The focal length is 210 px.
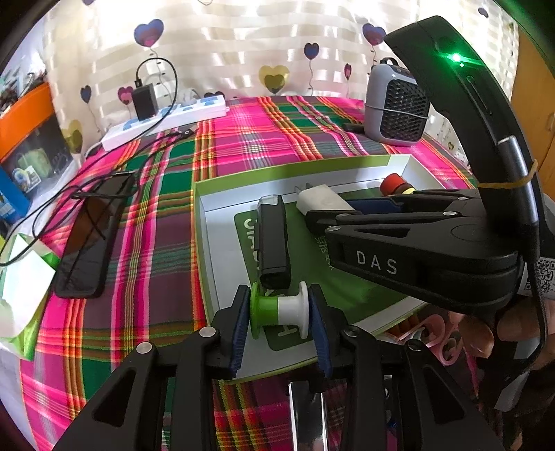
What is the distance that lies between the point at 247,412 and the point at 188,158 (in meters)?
0.269

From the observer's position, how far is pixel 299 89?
423 mm

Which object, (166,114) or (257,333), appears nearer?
(257,333)

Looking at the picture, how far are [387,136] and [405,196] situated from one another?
0.193 metres

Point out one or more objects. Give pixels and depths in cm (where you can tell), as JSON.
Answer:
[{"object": "green-rimmed white box", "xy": [205, 222]}, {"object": "green-and-white spool", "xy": [279, 309], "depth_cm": 10.9}]

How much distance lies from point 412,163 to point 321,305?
21.3cm

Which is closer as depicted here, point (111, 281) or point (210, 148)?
point (111, 281)

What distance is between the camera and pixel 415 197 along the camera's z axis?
0.415 ft

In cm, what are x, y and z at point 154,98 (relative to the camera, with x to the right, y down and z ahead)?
(-23.2, -26.0, 29.5)

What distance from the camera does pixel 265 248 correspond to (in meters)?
0.133

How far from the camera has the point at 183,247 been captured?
0.537 ft

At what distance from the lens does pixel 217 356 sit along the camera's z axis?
6.7 cm

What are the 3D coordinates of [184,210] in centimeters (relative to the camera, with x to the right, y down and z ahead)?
(-8.7, -2.4, 18.8)

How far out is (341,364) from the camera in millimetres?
63

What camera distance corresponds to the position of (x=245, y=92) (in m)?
0.401

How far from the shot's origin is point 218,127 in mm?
301

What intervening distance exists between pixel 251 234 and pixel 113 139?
35.0 centimetres

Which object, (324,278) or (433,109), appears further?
(433,109)
